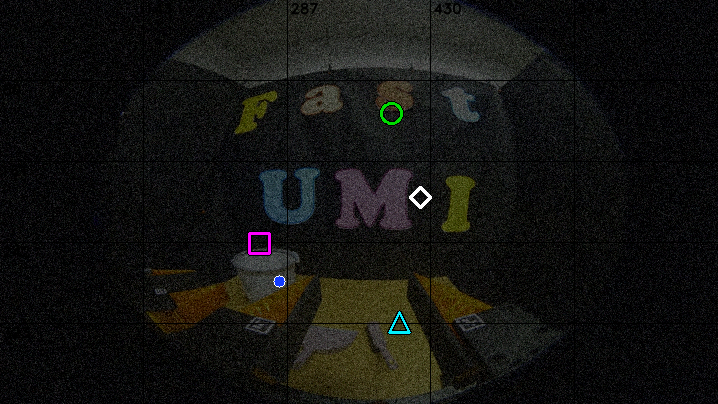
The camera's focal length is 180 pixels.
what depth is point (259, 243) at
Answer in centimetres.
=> Approximately 80.1 centimeters.
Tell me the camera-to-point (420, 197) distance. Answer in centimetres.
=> Approximately 67.5 centimeters.
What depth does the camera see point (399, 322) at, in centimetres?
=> Approximately 46.3 centimeters.
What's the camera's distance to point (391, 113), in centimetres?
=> Approximately 62.3 centimeters.
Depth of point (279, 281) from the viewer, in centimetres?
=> Approximately 41.2 centimeters.
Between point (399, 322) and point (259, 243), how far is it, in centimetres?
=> Approximately 75.6 centimeters.
